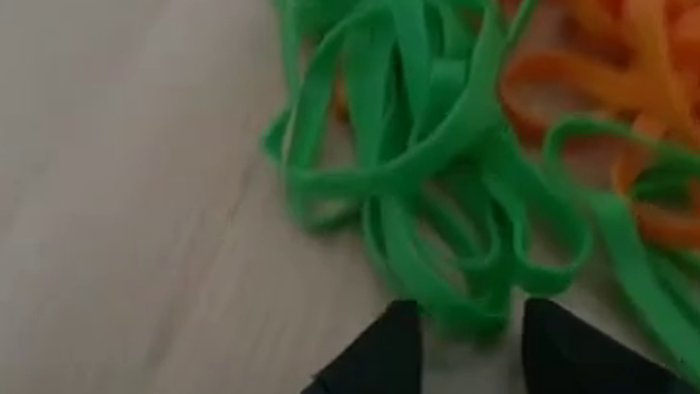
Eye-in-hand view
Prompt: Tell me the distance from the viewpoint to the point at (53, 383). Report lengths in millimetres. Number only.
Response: 116

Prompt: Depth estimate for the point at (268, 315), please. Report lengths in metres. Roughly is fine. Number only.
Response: 0.12

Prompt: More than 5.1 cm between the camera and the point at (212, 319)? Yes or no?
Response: yes

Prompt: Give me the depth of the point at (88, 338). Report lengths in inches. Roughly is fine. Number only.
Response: 5

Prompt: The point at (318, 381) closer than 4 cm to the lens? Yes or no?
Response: no

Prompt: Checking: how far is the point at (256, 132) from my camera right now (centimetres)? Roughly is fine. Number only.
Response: 14

